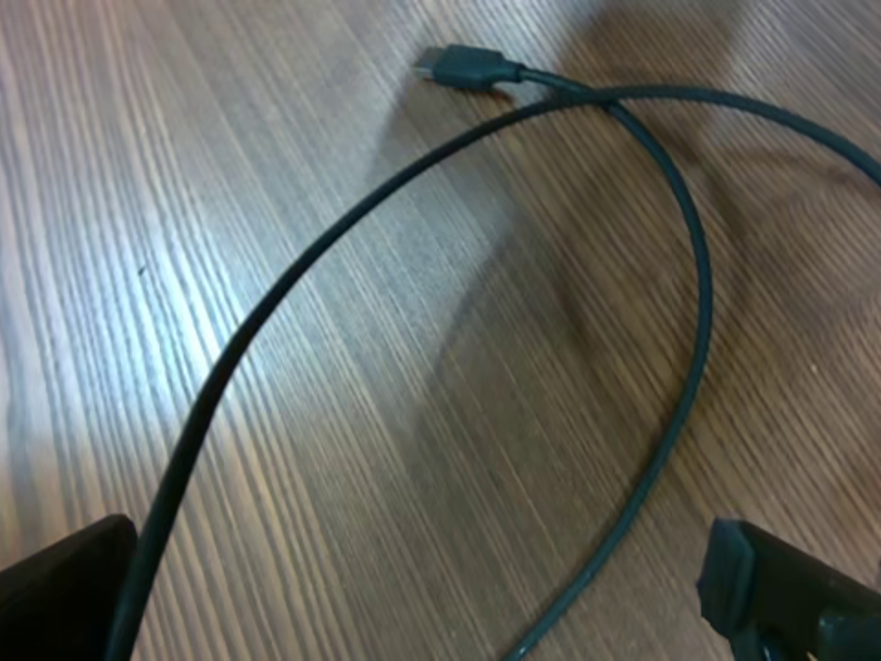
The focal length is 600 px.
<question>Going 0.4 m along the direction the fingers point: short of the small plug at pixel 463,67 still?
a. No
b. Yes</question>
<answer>a.</answer>
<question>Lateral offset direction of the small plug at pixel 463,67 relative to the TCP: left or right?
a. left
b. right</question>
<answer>b.</answer>
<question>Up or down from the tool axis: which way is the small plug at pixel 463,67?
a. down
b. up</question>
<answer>b.</answer>
